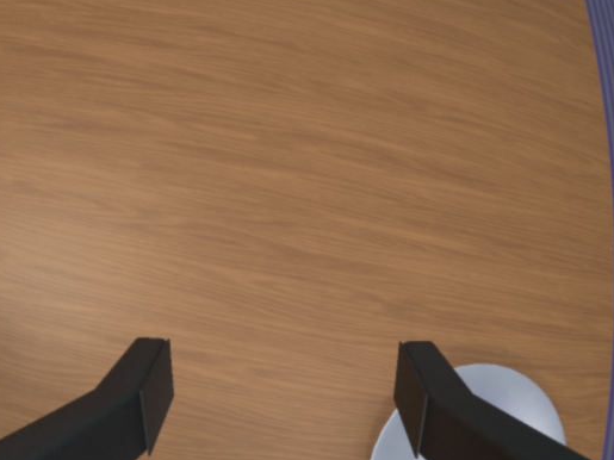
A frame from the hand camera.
(1) depth from camera for pixel (489,256)
Measure in cm.
Solution: Roughly 48.4 centimeters from the viewpoint.
(2) Which one's nearer, pixel (446,342) or pixel (492,87)?
Solution: That's pixel (446,342).
(3) Report the depth value at pixel (380,217). Measure in cm.
Solution: It's roughly 47.3 centimeters from the lens.
(4) How far is pixel (143,165) from where the picture was taken (cm)?
Solution: 44.7 centimeters from the camera.
(5) How far does pixel (264,275) lie from the point of view of this shot (cm)?
Solution: 43.9 centimeters from the camera.
(6) Estimate the camera's range to pixel (334,182). Measure in cm.
Solution: It's 47.5 centimeters away.
